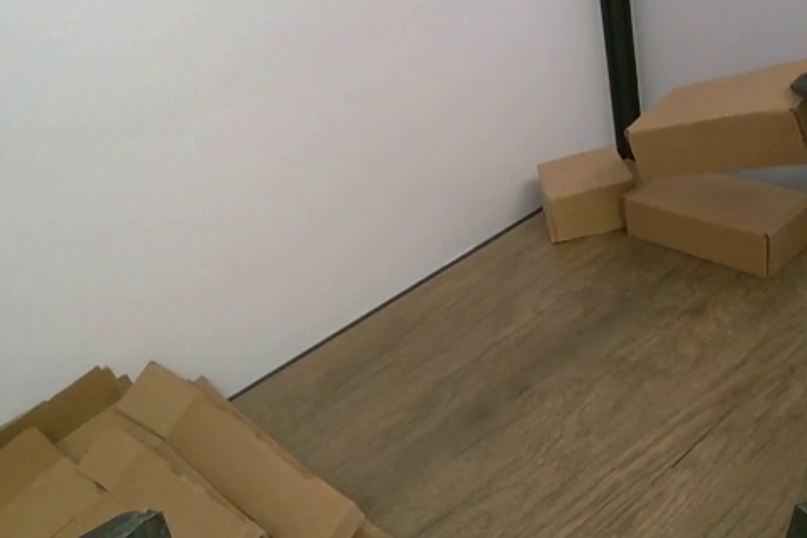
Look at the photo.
Between the corner post and the small box, which is at greater depth?
The corner post is more distant.
I'm wondering whether the small box is less wide than 0.05 metres. Return a boolean.
False
Measure the straight-line distance from the corner post @ x=609, y=31 to the small box @ x=584, y=195.
0.291 metres
